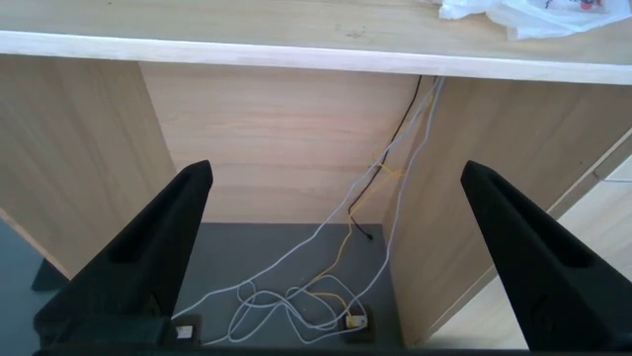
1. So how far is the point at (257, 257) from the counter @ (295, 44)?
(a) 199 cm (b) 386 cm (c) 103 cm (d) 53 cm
c
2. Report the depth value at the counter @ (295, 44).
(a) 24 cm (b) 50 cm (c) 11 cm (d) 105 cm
a
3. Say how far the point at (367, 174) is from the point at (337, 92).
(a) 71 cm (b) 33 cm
b
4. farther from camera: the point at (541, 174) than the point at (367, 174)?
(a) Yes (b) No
b
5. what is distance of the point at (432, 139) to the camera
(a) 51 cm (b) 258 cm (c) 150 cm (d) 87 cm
d
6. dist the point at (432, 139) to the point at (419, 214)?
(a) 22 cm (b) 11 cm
a
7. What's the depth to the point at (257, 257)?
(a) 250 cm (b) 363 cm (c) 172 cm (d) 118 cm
d
